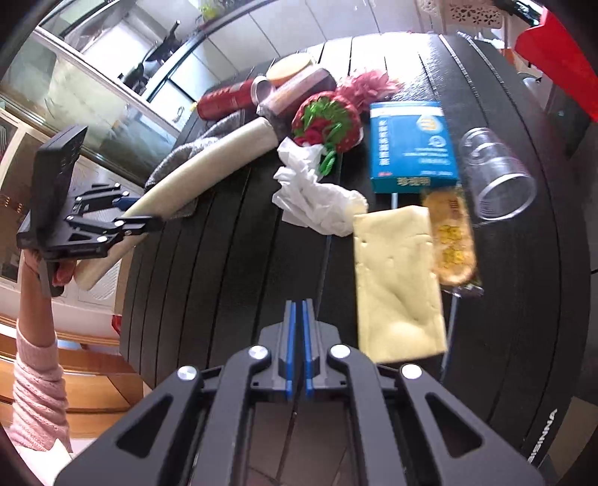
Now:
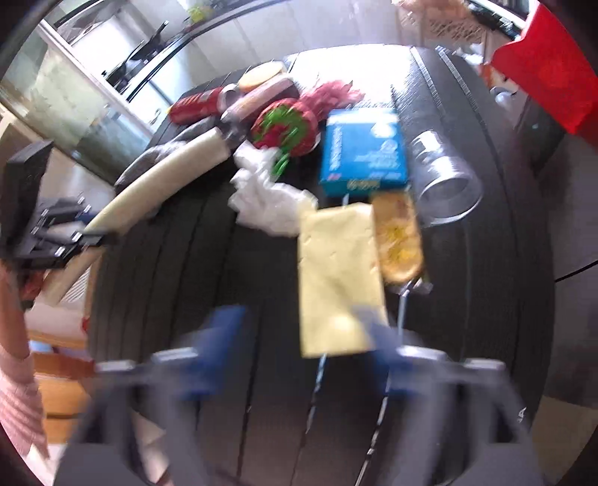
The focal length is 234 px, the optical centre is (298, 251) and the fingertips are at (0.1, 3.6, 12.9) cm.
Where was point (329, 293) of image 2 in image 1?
[387, 300]
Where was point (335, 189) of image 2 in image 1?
[384, 187]
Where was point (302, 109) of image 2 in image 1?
[345, 101]
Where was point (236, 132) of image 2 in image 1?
[274, 127]
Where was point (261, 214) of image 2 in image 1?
[309, 213]
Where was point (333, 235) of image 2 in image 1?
[390, 239]
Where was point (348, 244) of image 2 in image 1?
[405, 249]
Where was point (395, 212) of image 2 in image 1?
[448, 213]
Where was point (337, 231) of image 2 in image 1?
[393, 235]
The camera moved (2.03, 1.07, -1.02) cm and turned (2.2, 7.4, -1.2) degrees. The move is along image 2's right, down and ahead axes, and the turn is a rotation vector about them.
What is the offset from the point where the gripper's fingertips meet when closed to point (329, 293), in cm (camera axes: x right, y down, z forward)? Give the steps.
Match in image 1: (387, 300)
Lens distortion: too large to triangulate
Estimated depth: about 17.7 cm
Right of the camera = (x - centre x) * depth / focal length = (329 - 298) * 17.7 / 234 = 2.3 cm
Down from the camera = (y - centre y) * depth / focal length = (293 - 251) * 17.7 / 234 = 3.2 cm
From the fingertips = (right, down, depth) - fingertips = (2.3, 3.2, 17.7) - (0.1, 3.6, 12.9) = (2.2, -0.4, 4.8) cm
Between the fingers? no
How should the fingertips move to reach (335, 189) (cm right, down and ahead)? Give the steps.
Match in image 1: (384, 187)
Lens distortion: too large to triangulate
Estimated depth: about 23.7 cm
Right of the camera: about 3.8 cm
Down from the camera: about -6.5 cm
From the fingertips = (right, down, depth) - fingertips = (3.8, -6.5, 23.7) - (0.1, 3.6, 12.9) = (3.7, -10.1, 10.8) cm
Between the fingers? no
